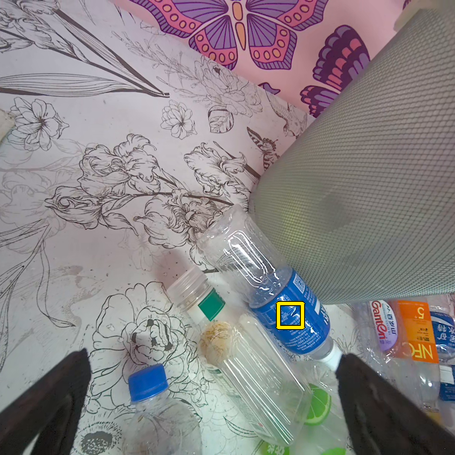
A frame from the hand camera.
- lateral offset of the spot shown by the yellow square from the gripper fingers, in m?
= right 0.079
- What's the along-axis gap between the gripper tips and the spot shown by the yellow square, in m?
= 0.135
